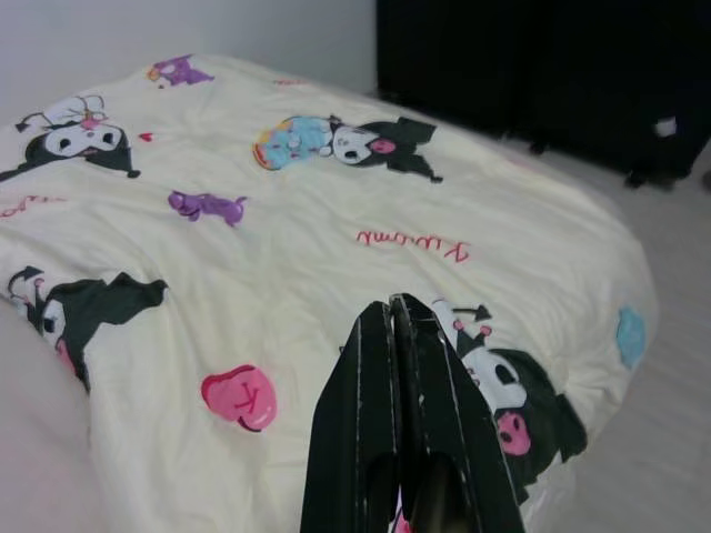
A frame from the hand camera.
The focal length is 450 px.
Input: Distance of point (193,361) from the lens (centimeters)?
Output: About 42.9 cm.
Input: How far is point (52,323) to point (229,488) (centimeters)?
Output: About 28.0 cm.
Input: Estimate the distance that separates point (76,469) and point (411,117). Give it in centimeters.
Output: About 69.9 cm.
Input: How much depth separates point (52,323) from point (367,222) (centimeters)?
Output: About 12.2 cm.
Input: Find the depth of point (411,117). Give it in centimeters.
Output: About 81.5 cm.
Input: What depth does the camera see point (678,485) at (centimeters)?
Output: About 83.8 cm.
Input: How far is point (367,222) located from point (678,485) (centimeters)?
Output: About 76.8 cm.
